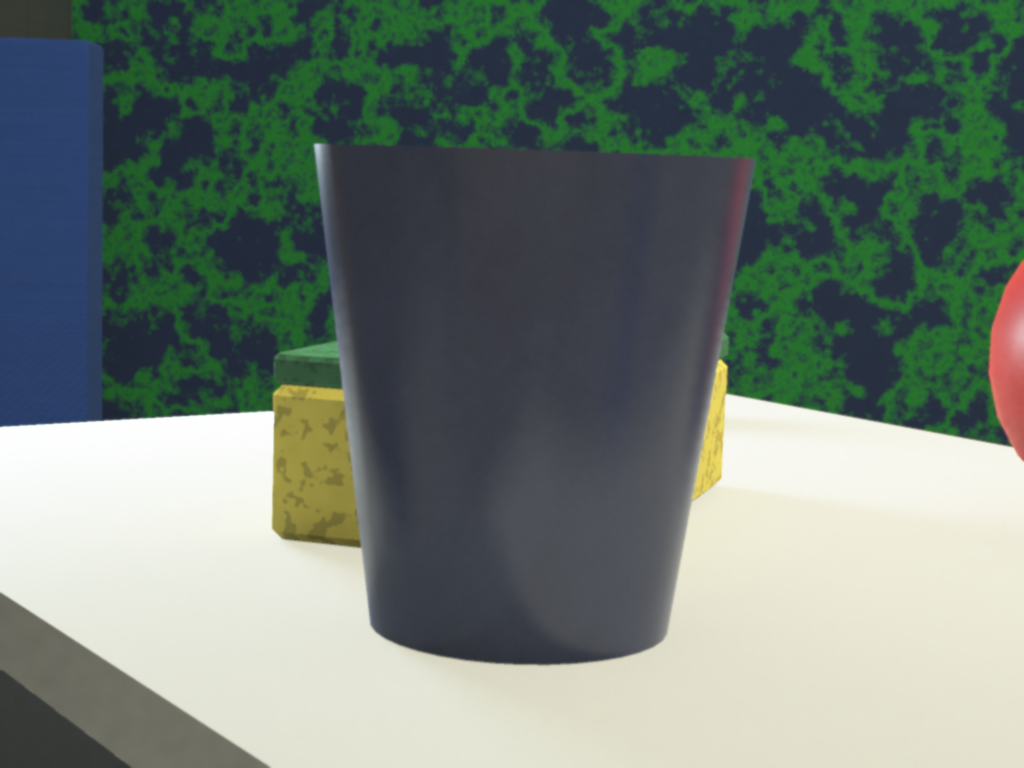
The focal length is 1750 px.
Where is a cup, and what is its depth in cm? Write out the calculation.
Position in the image: (527, 385)
Edge pixels: (518, 664), (535, 150)
Apparent span = √((535 - 518)² + (664 - 150)²) = 514 px
Physical span ≈ 7.7 cm
Depth = focal length · physical span / apparent span = 1750 · 7.7 / 514 = 26.2 cm
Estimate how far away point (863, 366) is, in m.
3.957
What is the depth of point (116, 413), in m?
4.452
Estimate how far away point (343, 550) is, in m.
0.336
